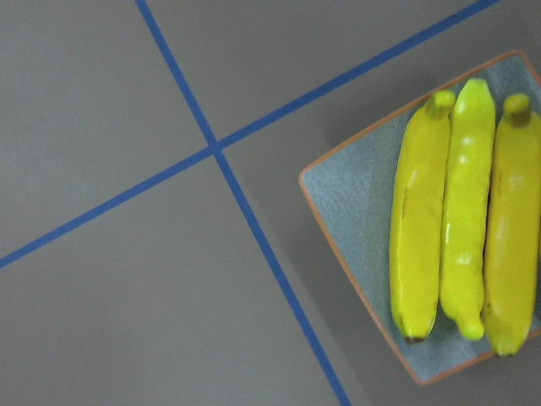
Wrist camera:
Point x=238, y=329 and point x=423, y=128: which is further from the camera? point x=238, y=329
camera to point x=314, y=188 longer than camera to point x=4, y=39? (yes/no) No
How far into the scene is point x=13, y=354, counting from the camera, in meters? 0.447
